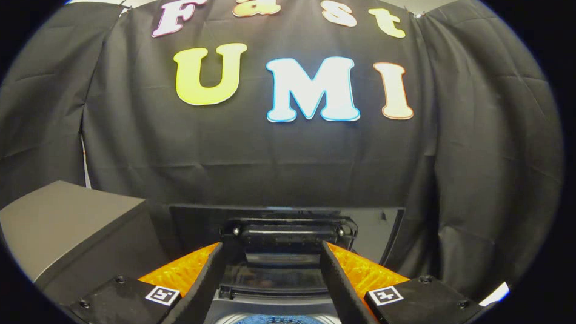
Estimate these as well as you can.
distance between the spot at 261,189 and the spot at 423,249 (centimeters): 87.4
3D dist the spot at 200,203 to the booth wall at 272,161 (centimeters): 37.1
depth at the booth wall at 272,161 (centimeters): 74.2
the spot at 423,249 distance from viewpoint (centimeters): 72.7
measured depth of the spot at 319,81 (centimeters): 68.8
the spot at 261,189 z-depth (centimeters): 76.0
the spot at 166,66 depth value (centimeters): 64.8
